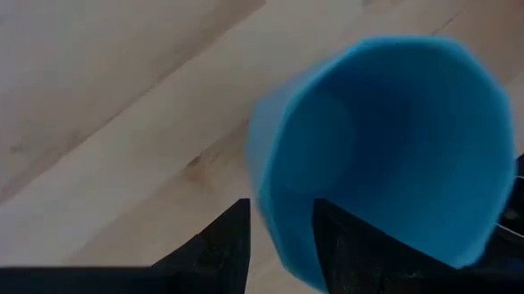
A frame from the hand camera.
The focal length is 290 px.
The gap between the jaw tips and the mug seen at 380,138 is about 8.2 cm.
